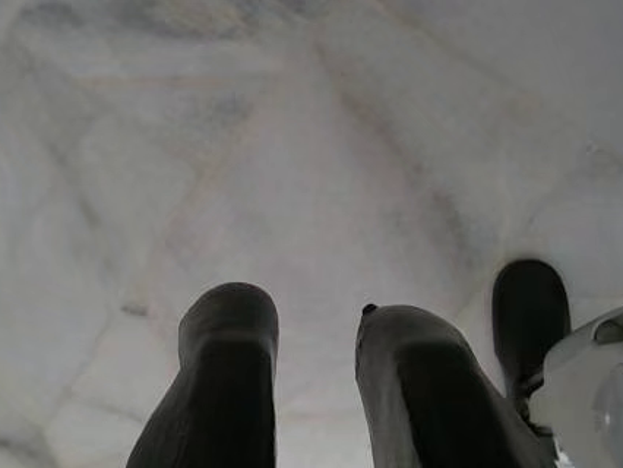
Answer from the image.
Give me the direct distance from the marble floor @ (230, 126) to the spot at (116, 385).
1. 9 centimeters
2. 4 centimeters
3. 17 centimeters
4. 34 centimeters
4

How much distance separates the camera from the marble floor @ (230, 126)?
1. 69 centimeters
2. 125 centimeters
1

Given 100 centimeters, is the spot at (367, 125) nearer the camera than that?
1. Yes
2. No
1

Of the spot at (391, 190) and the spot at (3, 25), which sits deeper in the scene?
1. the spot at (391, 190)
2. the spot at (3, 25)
2

